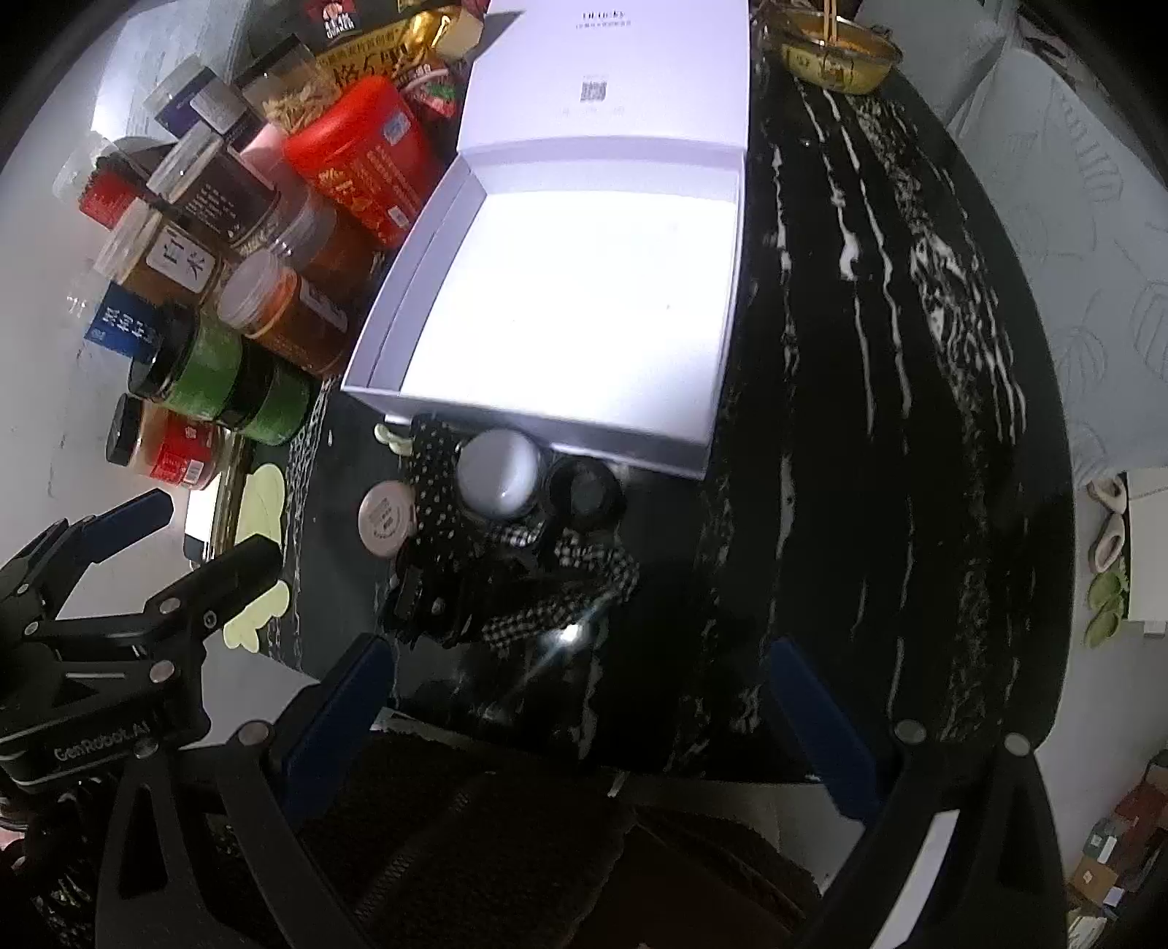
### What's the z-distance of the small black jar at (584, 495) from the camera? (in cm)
26.7

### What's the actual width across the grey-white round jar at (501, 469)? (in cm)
4.9

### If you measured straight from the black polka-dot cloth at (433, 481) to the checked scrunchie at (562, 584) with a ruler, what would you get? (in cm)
9.4

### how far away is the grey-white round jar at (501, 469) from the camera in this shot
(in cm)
24.7

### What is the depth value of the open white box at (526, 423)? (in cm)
24.2

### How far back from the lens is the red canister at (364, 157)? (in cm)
22.6

